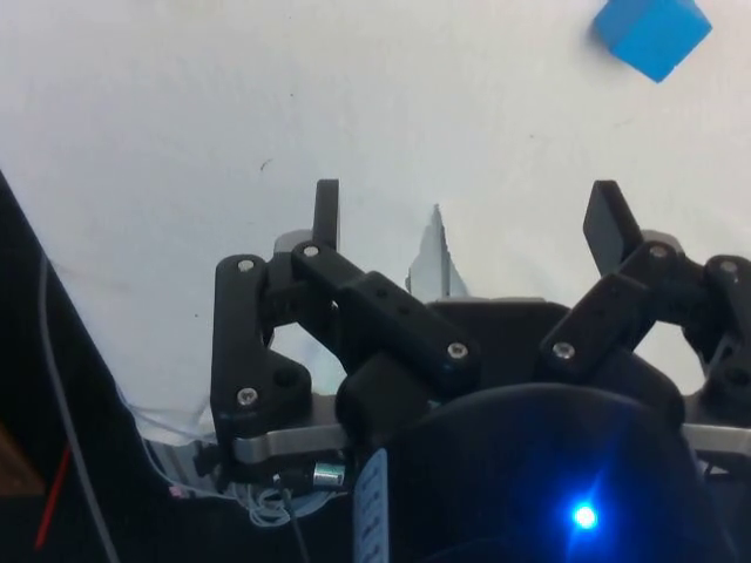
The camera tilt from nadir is 45°.
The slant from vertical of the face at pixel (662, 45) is 89°.
